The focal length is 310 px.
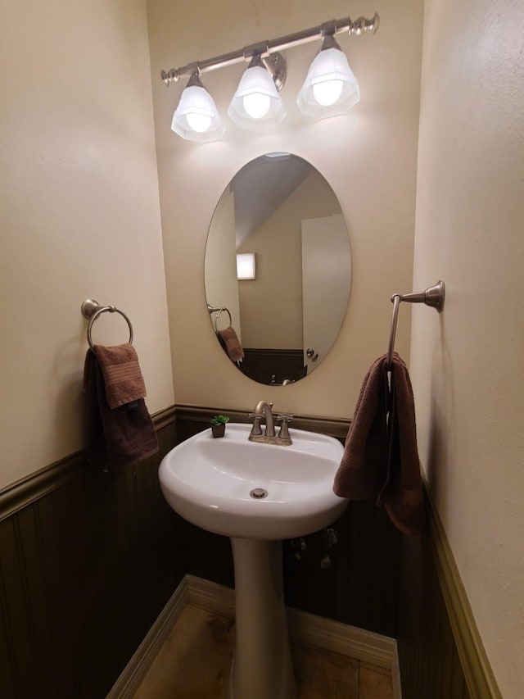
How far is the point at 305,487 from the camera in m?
1.04

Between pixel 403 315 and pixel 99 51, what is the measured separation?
1313 millimetres

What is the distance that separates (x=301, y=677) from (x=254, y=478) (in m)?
0.80

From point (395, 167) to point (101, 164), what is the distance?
3.14 ft

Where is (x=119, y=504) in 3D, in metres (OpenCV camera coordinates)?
(-0.51, 0.55, 1.11)

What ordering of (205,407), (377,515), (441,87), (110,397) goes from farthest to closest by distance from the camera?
(205,407)
(377,515)
(110,397)
(441,87)

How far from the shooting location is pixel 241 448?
1.15m

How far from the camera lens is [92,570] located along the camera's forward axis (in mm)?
1007

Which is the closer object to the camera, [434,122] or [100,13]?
[434,122]

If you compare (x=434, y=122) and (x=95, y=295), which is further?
(x=95, y=295)

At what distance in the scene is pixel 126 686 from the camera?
1117 mm

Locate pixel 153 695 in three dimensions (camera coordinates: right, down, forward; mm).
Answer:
(-398, 1268, 1142)

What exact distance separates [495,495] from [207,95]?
1.37m

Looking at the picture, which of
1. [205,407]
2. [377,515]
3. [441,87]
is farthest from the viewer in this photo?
[205,407]

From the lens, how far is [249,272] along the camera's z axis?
4.05 ft

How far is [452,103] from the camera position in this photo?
59cm

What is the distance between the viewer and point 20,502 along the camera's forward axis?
2.62 feet

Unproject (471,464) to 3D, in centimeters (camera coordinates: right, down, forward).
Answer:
(31, 17, 46)

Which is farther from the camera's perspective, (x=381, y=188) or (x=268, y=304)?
(x=268, y=304)

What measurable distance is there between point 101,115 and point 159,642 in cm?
199

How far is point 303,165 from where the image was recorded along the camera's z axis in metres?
1.10

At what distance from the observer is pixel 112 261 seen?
42.1 inches

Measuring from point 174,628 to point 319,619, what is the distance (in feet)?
2.11
